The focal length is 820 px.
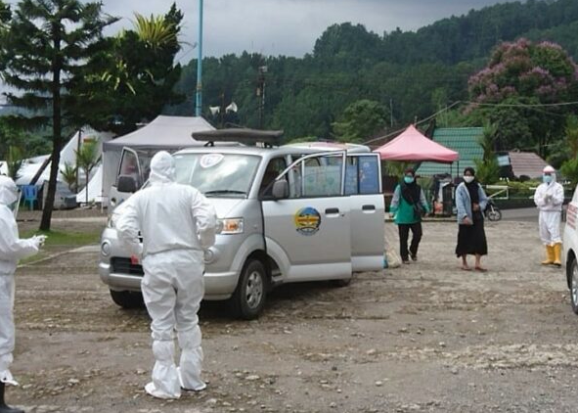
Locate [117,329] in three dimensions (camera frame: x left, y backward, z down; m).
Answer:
(1.74, -8.46, 1.25)

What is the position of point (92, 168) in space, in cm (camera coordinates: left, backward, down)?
(994, -4207, -191)

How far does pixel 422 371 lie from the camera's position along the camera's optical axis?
22.0 feet

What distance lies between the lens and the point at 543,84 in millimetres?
60092

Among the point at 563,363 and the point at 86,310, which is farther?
the point at 86,310

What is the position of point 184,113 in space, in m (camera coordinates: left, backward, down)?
(9.74, -77.08, -8.70)

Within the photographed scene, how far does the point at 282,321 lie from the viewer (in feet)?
29.3

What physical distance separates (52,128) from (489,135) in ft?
63.2

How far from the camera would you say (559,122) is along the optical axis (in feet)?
201

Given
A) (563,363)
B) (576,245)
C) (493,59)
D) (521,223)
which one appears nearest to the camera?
(563,363)

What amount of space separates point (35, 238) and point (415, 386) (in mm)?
2996

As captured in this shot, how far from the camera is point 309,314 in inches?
368

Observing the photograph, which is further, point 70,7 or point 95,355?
point 70,7

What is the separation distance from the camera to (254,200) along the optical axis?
29.9 ft

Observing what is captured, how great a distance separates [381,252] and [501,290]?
1737 millimetres

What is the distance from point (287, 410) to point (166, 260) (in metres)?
1.34

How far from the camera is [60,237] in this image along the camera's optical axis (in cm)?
2060

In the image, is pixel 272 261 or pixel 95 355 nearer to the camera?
pixel 95 355

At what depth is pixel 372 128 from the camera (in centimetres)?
7873

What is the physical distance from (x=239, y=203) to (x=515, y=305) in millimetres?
3606

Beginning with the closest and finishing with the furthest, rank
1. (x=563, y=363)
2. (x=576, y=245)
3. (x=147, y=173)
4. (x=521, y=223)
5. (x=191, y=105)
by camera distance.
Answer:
(x=563, y=363) → (x=576, y=245) → (x=147, y=173) → (x=521, y=223) → (x=191, y=105)

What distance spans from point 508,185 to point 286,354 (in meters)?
29.3

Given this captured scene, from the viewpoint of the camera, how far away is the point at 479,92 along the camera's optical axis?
6283 cm
